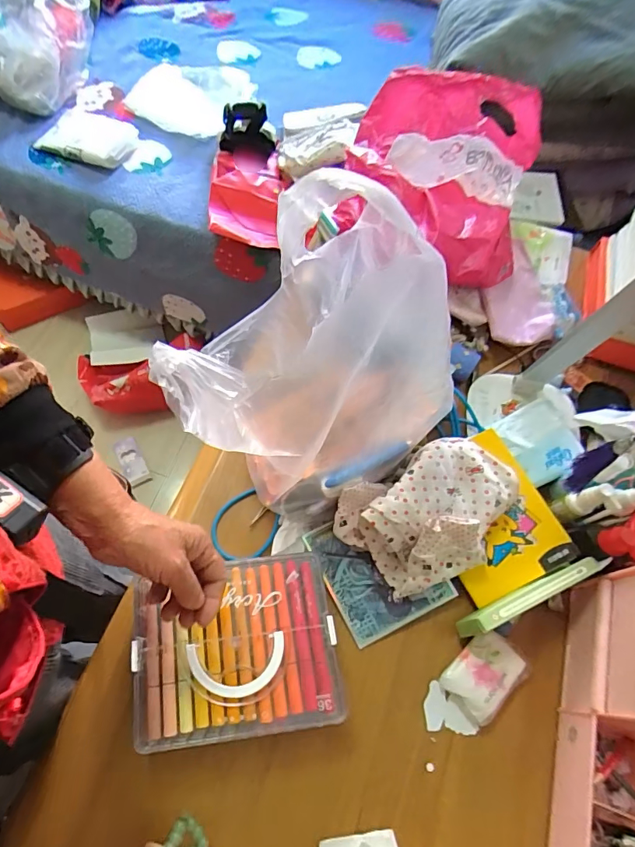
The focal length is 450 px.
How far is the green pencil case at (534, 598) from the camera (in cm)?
48.9
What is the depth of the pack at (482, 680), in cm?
48.7
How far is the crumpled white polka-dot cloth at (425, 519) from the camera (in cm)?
52.0
